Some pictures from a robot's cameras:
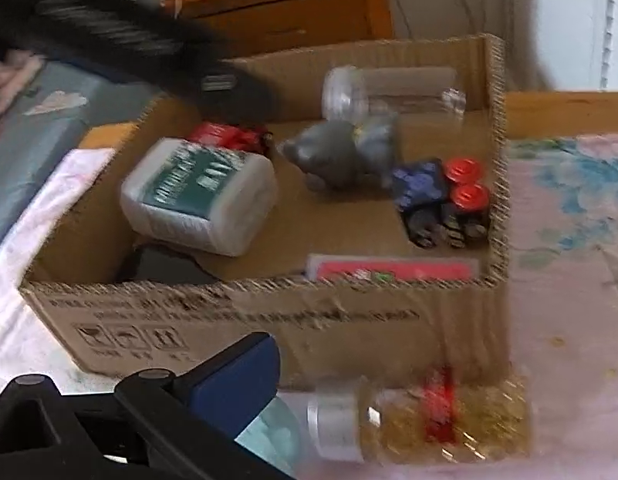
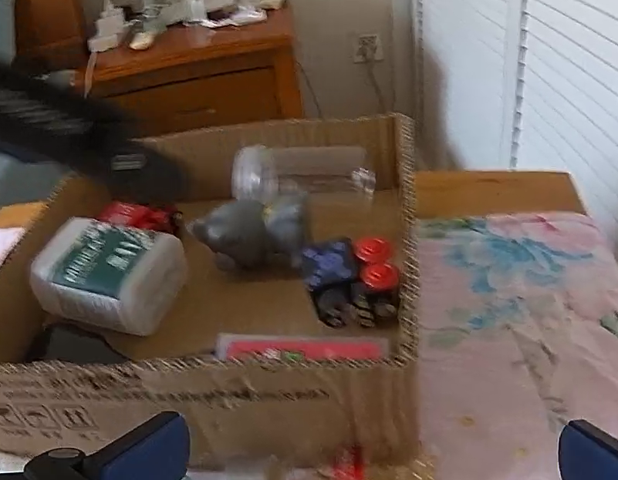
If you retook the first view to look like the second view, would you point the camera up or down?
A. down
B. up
B
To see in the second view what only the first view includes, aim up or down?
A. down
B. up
A
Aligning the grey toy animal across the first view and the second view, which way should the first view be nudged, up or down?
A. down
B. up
A
